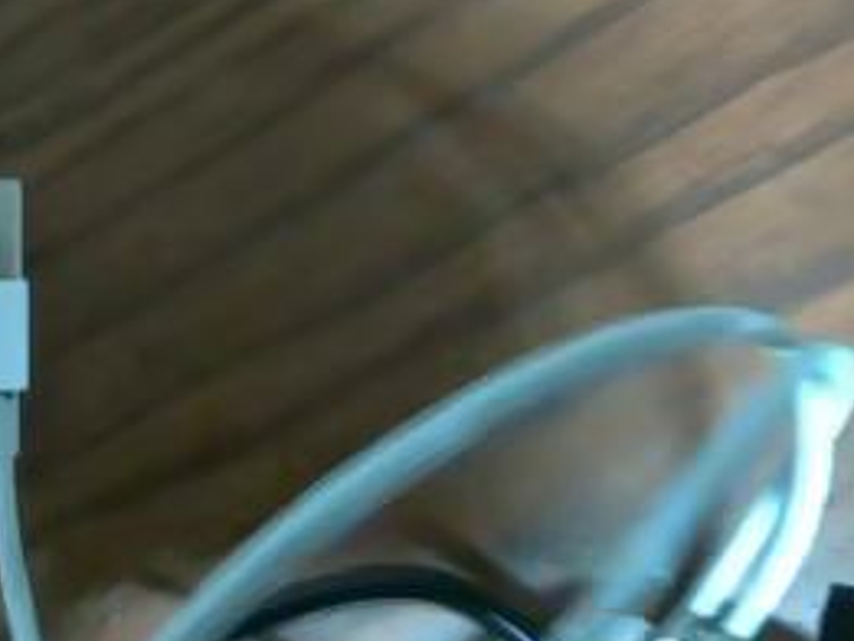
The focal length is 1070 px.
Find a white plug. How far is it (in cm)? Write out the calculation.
Pixel: (1, 305)
Edge pixels: (3, 181), (3, 394)
Size in the image = 394 − 181 = 213 px
Physical size ≈ 2.8 cm
Depth = focal length × physical size ÷ size in the image = 1070 × 2.8 ÷ 213 = 14.1 cm
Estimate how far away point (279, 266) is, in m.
0.144
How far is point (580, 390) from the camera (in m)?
0.145
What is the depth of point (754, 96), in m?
0.149
